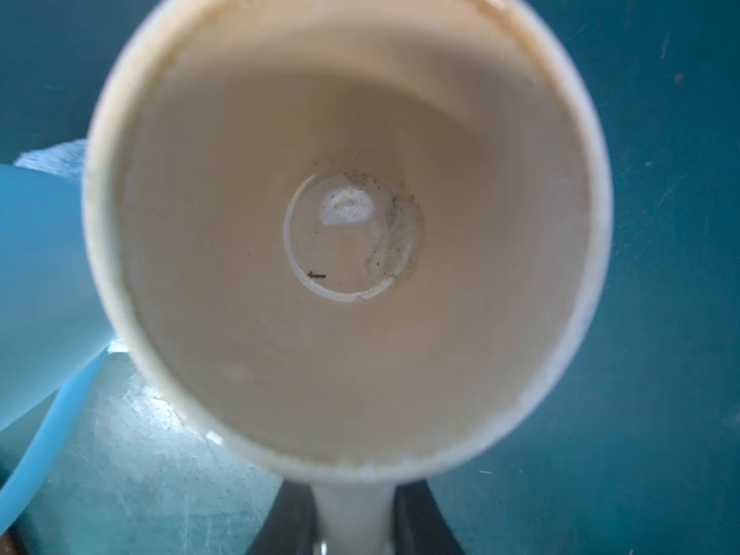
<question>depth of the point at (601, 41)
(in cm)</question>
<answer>14.6 centimeters</answer>
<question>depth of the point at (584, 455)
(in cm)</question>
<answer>20.5 centimeters</answer>
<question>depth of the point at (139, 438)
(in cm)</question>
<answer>18.6 centimeters</answer>
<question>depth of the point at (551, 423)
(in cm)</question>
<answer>19.8 centimeters</answer>
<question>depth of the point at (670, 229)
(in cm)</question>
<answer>17.2 centimeters</answer>
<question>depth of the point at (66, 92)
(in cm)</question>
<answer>13.5 centimeters</answer>
